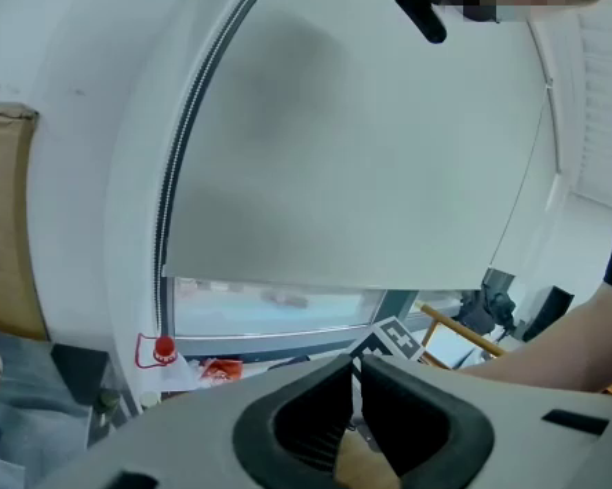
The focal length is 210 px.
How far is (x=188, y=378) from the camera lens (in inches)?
12.68

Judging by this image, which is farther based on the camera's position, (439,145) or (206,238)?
(439,145)

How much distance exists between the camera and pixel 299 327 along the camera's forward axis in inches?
33.58

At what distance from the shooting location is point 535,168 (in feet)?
3.41

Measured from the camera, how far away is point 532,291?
207.8 centimetres

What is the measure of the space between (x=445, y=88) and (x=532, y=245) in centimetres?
297.6

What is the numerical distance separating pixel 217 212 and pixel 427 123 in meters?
0.61

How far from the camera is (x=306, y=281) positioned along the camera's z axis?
52.8 centimetres

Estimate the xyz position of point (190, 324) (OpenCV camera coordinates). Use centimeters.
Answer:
(-40.2, 26.7, 67.7)

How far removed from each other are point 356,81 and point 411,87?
0.18 meters

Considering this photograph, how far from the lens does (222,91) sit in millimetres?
321

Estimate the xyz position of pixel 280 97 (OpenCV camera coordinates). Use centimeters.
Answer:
(-5.9, -27.8, 35.8)

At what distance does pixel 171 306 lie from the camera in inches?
21.71

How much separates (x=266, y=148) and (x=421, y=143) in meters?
0.44

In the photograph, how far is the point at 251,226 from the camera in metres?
0.43

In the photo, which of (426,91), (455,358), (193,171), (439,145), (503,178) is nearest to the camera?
(193,171)

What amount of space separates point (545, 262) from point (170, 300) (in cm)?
416.5

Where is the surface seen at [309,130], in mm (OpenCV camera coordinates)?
(0, -233, 401)

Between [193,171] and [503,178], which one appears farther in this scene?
[503,178]

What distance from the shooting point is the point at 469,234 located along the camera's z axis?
0.82 meters

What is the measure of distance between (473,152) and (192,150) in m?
0.93

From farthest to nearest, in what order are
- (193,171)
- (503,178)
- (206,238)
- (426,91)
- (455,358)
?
(455,358) > (503,178) > (426,91) > (206,238) > (193,171)
